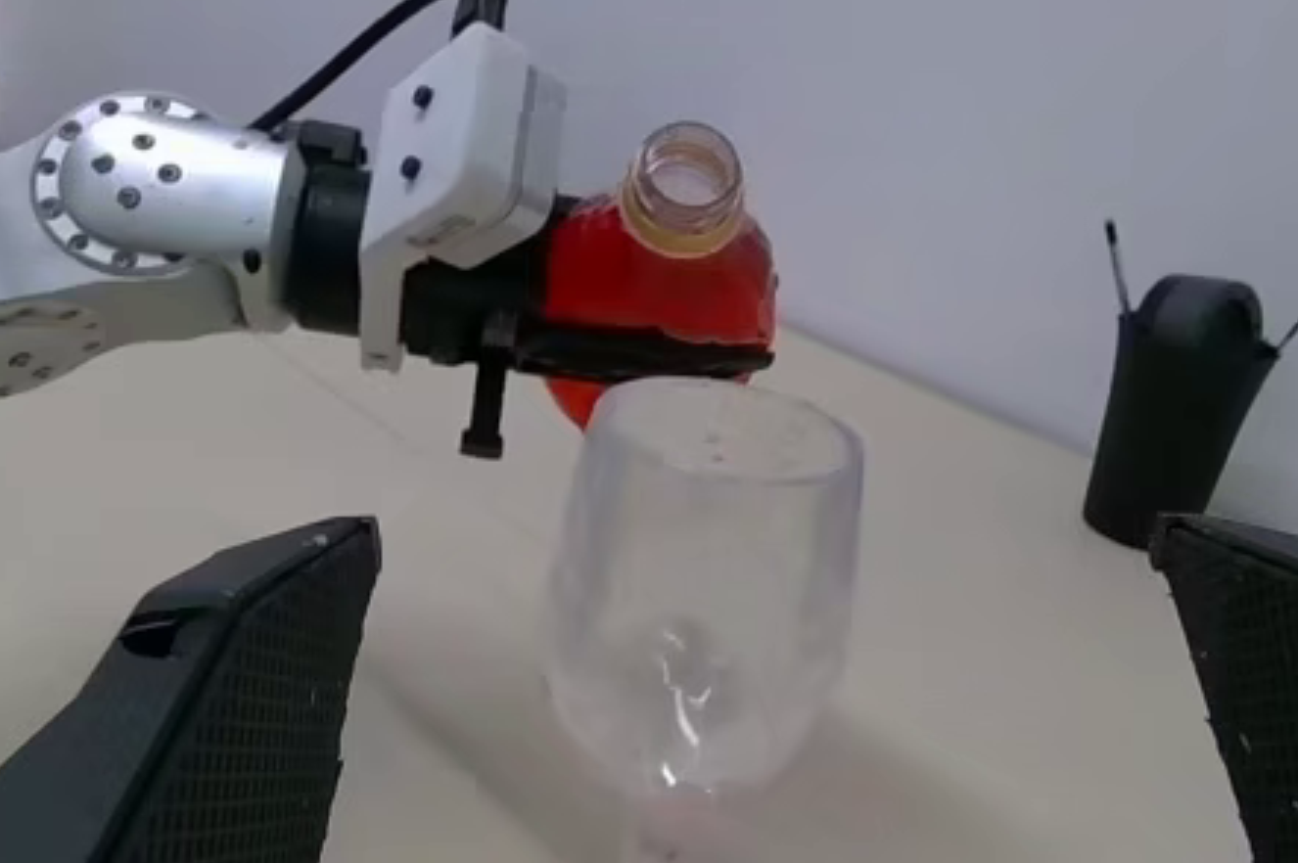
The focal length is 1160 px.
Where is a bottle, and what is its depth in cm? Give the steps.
Pixel: (668, 250)
Endpoints: (659, 331), (669, 126)
Span in the image = sqrt((669 - 659)^2 + (331 - 126)^2) = 205 px
Actual span ≈ 5.4 cm
Distance from the camera = focal length * actual span / span in the image = 1160 * 5.4 / 205 = 30.6 cm
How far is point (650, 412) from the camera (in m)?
0.258
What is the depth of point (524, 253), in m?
0.311
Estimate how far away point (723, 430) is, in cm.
26.2
